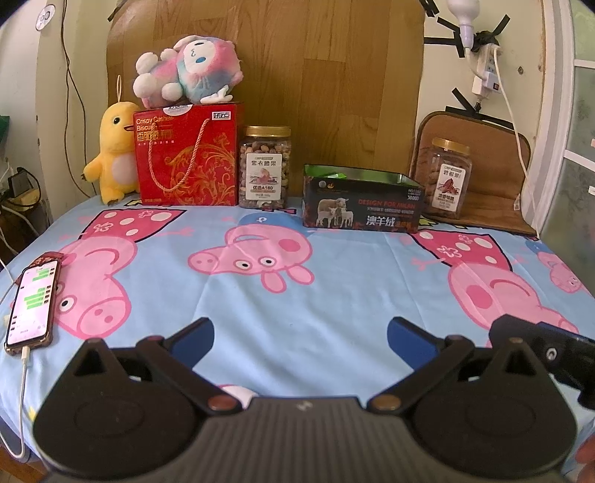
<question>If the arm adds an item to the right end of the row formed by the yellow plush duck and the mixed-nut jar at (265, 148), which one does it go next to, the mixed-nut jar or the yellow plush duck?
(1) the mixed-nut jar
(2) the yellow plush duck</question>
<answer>(1)</answer>
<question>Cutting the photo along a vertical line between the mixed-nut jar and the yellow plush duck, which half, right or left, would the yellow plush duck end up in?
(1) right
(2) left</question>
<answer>(2)</answer>
